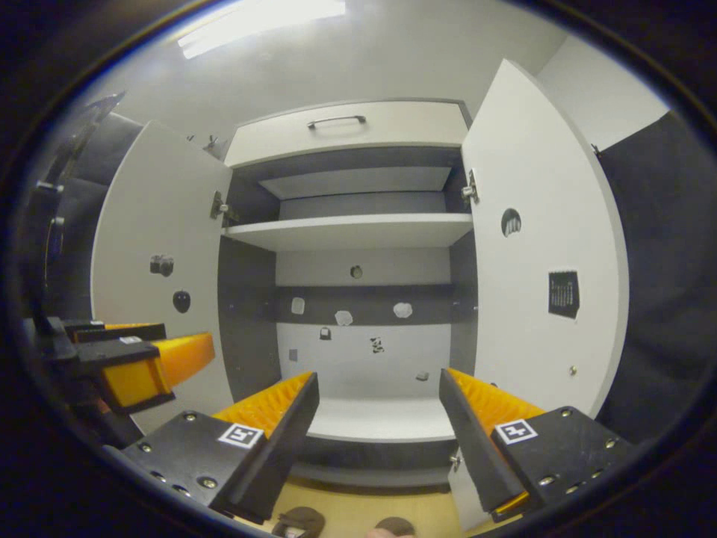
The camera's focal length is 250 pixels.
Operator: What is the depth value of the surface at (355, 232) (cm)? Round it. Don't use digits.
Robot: forty-six centimetres
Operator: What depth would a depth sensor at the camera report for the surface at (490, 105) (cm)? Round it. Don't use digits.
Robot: twenty centimetres
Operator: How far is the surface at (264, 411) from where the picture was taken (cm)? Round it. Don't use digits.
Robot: nine centimetres
